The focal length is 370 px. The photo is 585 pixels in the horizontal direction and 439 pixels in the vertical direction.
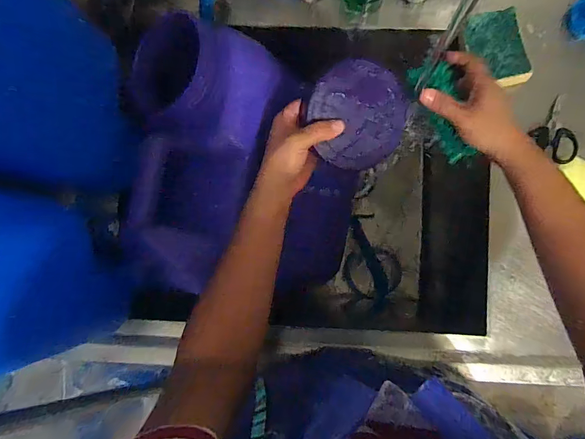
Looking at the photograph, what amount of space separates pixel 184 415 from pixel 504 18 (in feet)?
1.99

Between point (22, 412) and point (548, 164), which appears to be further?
point (22, 412)

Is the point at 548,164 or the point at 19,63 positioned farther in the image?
the point at 548,164

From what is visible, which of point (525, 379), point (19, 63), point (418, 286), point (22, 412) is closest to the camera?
point (19, 63)

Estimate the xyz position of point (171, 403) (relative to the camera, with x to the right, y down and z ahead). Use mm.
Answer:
(-114, 175, 359)

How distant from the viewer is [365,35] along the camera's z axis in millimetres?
550

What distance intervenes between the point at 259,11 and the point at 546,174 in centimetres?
43.5

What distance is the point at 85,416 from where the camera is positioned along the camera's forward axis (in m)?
0.73

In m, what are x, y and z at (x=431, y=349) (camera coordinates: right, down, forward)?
(0.193, 0.179, 0.499)

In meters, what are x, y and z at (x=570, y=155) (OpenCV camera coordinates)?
(0.357, -0.082, 0.454)

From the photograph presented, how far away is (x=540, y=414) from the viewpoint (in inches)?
20.03

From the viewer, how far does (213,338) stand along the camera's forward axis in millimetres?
389

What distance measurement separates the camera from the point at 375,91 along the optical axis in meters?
0.40

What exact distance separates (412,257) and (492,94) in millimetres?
489

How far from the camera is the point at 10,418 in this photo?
50.1 cm

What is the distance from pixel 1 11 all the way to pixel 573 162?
1.991 feet

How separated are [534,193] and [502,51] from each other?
0.23 metres

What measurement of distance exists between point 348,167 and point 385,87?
0.10 metres

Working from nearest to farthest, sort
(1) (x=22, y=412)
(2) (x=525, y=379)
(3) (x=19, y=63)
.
(3) (x=19, y=63), (2) (x=525, y=379), (1) (x=22, y=412)

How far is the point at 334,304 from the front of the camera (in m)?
0.83

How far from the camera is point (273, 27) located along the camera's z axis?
1.829ft

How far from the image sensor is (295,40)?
0.57 meters

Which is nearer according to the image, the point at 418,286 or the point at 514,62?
the point at 514,62
